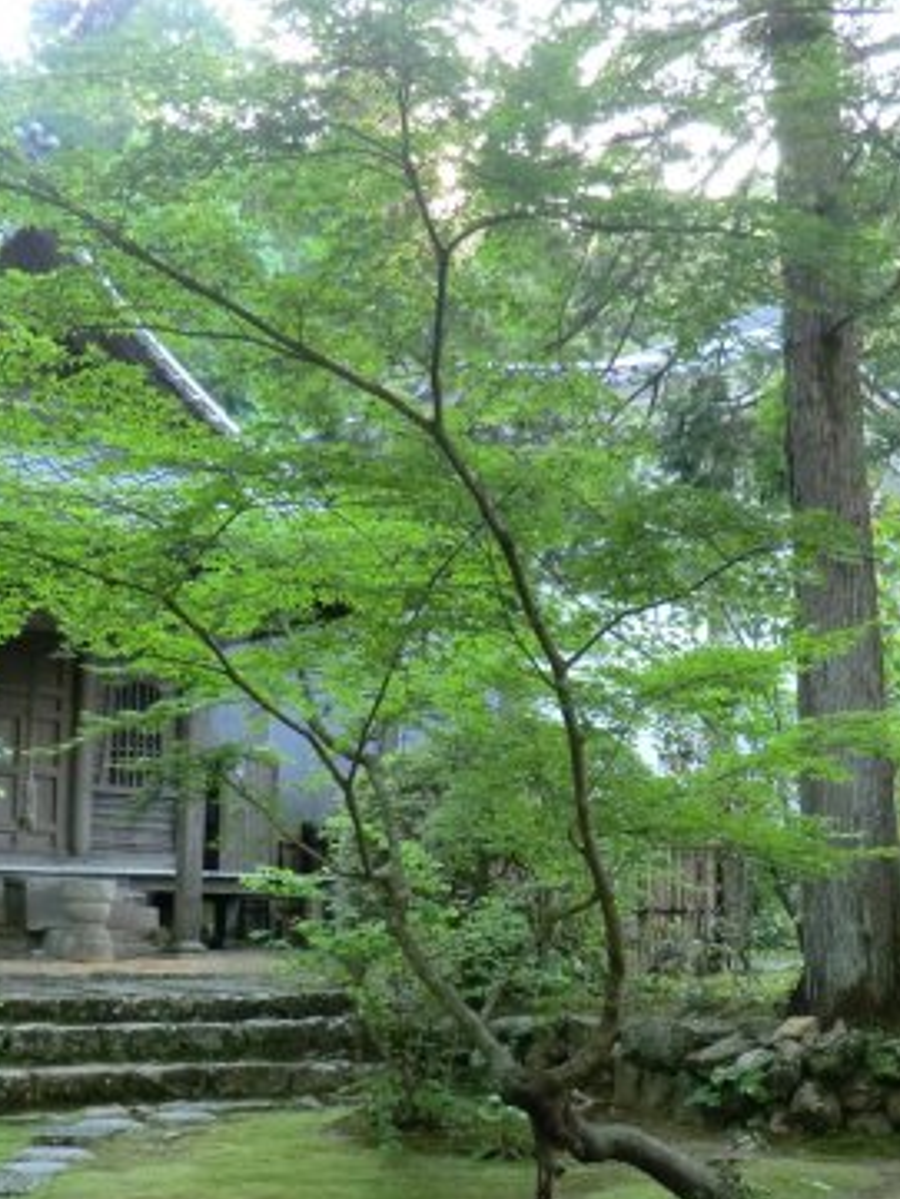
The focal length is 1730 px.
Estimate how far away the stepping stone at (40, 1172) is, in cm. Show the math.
Edges: (0, 1167), (72, 1167)
Physical span ≈ 34.2 cm
Span in the image = 72 − 0 = 72 px
Distance from the camera = focal length × physical span / span in the image = 1730 × 34.2 / 72 = 821.8 cm
